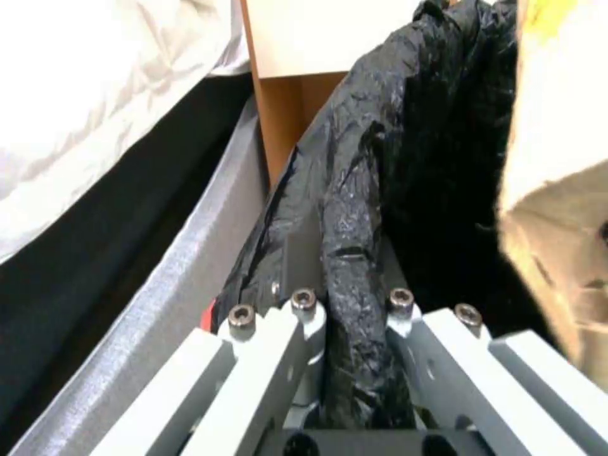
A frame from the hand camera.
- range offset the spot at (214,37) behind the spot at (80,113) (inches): 6.6
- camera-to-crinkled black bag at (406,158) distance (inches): 5.6
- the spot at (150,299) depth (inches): 16.7
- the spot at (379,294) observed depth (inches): 3.7
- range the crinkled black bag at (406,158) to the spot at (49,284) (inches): 16.1
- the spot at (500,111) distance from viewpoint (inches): 6.4
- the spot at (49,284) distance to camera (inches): 14.0
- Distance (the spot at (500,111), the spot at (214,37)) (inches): 17.5
